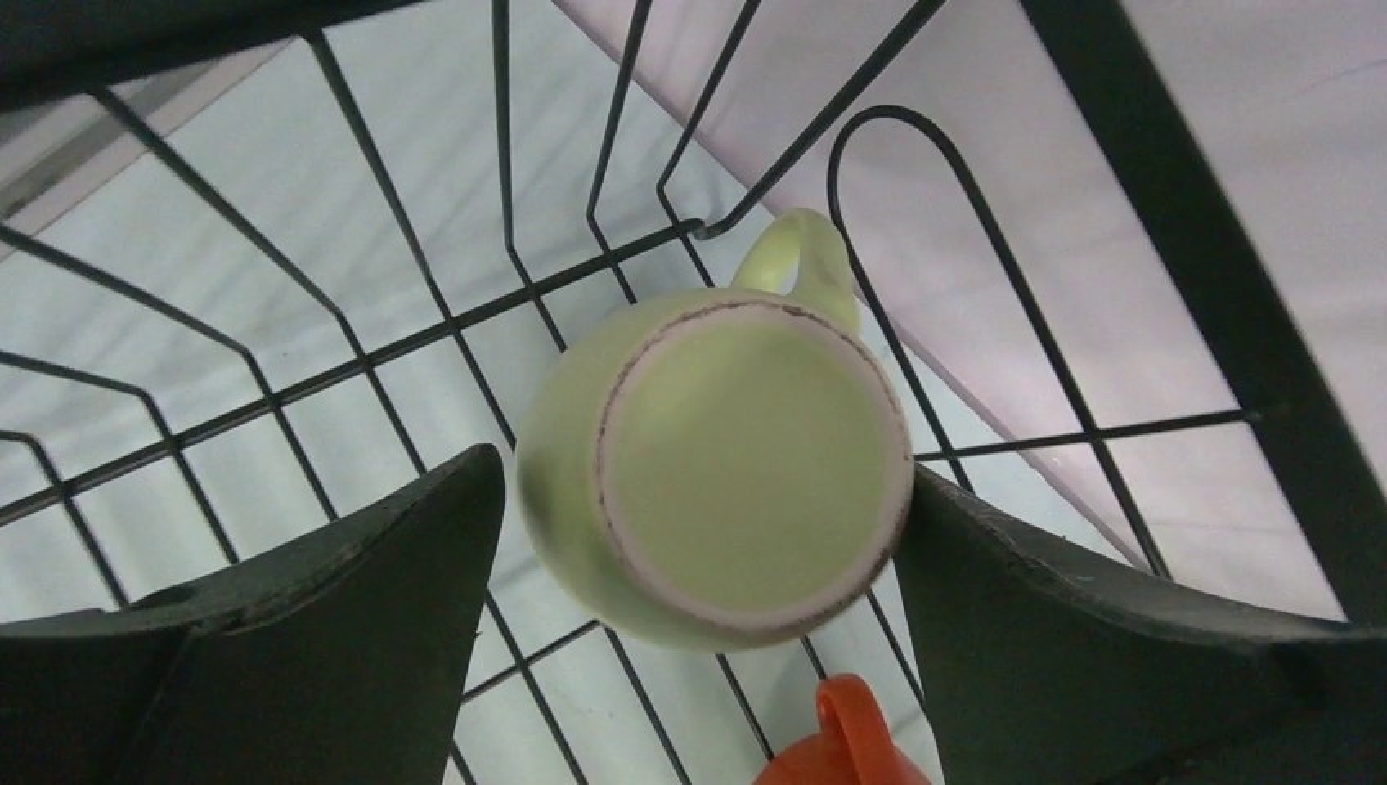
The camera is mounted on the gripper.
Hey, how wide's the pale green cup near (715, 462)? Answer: Around 6.4 cm, I'd say.
